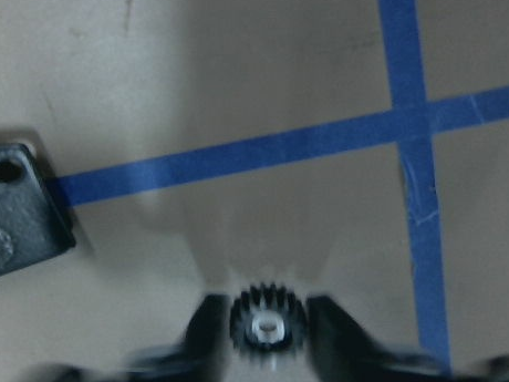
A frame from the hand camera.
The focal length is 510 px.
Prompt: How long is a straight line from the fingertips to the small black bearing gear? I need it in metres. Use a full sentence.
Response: The gap between the jaw tips and the small black bearing gear is about 0.012m.

